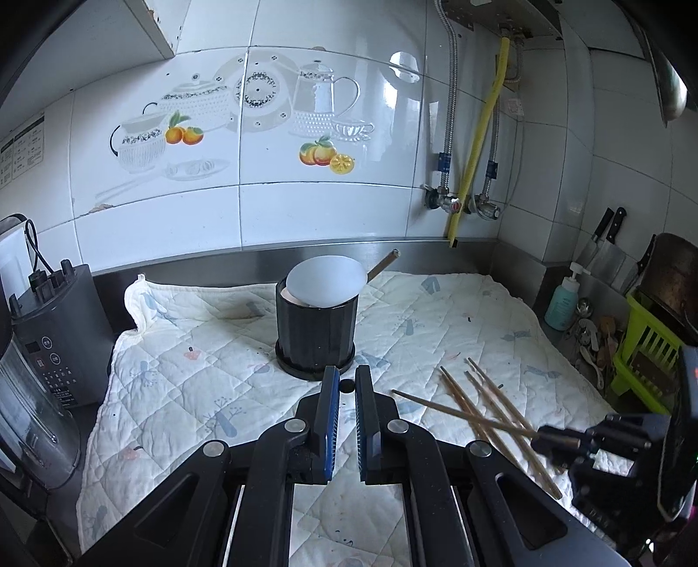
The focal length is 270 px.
what is the distance from camera to the soap bottle near x=563, y=301 minus the distance to the black utensil holder near x=315, y=334
Options: 0.164 m | 0.331 m
0.164 m
Check if the white spoon near x=325, y=284 is closer to camera than the quilted cloth near x=183, y=371.
Options: Yes | No
Yes
Camera distance of the point at x=272, y=168?
Options: 0.392 m | 0.186 m
0.392 m
From where this photo was taken, how far away is the point at x=262, y=261?
Options: 0.045 m | 0.205 m | 0.441 m | 0.096 m
0.441 m
Would you say the point at x=198, y=181 or the point at x=532, y=169 is farther from the camera?
Options: the point at x=198, y=181 | the point at x=532, y=169
the point at x=532, y=169
Estimate depth: the point at x=577, y=279.
Options: 0.204 m | 0.521 m | 0.326 m
0.521 m
Checking: how far is the point at x=128, y=339 from my camera right now?
Options: 0.504 m | 0.221 m | 0.333 m | 0.146 m
0.333 m
